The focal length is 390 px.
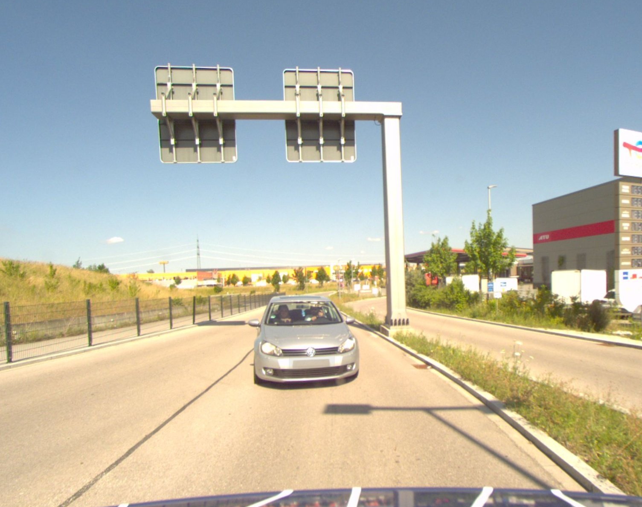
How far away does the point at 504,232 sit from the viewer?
19.3 metres

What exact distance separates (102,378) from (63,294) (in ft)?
76.4

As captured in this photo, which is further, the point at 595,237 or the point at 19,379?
the point at 595,237

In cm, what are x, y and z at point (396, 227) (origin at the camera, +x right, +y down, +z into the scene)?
(250, -78, 1239)

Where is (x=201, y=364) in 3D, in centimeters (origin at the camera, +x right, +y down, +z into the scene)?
(-271, 262, 912)

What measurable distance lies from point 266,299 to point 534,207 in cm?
2991

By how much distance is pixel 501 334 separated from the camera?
12890mm

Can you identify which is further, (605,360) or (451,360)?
(605,360)

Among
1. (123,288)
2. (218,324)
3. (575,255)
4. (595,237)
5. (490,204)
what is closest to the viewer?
(218,324)

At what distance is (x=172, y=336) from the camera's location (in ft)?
50.1

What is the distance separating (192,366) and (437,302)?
63.4 feet

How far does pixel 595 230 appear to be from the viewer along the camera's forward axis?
100ft

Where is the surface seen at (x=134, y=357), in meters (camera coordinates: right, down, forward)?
(-4.79, 2.76, 10.43)

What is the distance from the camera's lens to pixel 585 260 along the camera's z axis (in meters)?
31.5

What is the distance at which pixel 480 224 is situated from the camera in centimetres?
2118

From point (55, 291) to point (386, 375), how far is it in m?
26.7

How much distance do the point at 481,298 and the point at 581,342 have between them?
14035mm

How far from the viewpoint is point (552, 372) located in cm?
703

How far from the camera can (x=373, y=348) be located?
35.9 ft

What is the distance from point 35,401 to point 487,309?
64.4 feet

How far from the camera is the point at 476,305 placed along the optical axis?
22.0 metres

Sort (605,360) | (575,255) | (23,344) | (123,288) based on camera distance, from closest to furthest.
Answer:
(605,360) → (23,344) → (575,255) → (123,288)

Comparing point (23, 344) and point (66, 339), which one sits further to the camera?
point (66, 339)
